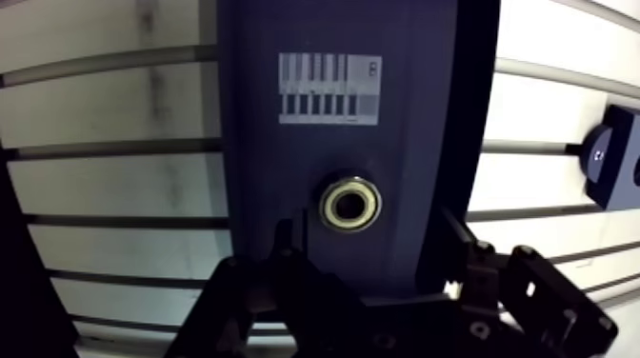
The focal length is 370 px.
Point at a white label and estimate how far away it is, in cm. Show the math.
Position in the image: (330, 89)
Endpoints: (278, 88), (380, 89)
Apparent size = sqrt((380 - 278)^2 + (89 - 88)^2) = 102 px
Actual size: about 5.1 cm
Depth = focal length * actual size / apparent size = 370 * 5.1 / 102 = 18.5 cm
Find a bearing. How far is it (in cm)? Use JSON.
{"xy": [350, 204], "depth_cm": 20.2}
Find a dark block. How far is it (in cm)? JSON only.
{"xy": [400, 114], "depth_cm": 18.4}
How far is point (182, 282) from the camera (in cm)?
23.9
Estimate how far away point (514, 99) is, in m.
0.189
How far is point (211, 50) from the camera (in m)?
0.173
